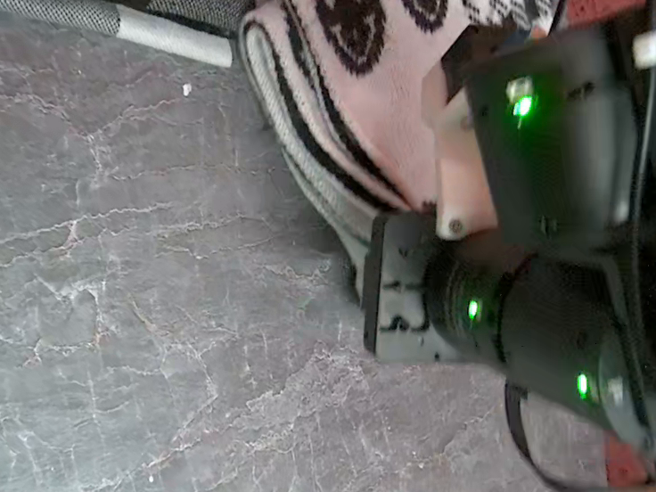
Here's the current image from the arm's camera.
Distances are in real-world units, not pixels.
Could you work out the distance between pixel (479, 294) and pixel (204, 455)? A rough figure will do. ~16 centimetres
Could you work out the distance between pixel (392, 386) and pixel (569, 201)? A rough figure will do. ~26 centimetres
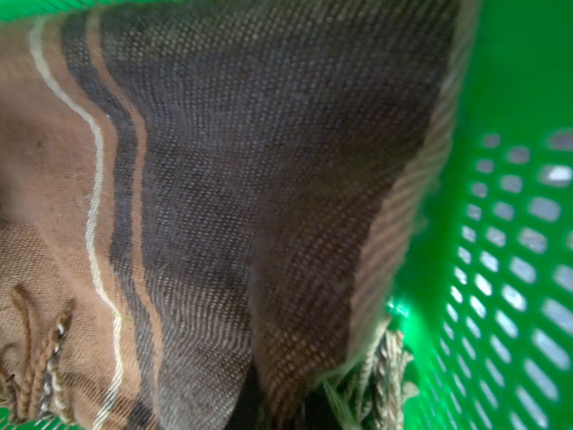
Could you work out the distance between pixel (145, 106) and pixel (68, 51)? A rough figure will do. ~3 centimetres
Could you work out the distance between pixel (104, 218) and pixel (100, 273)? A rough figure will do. ~3 centimetres
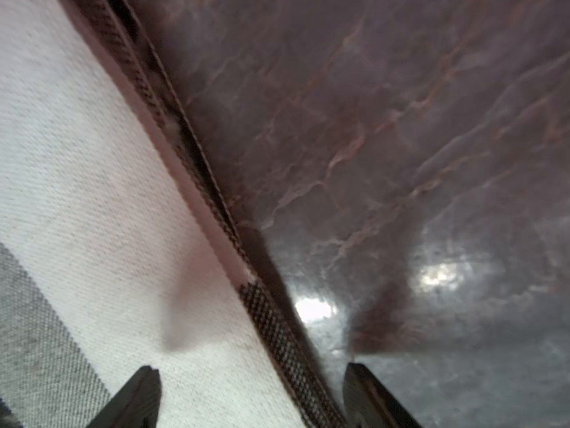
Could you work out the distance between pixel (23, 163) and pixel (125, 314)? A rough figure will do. ~6 centimetres
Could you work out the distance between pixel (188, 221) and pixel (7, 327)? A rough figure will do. ~11 centimetres
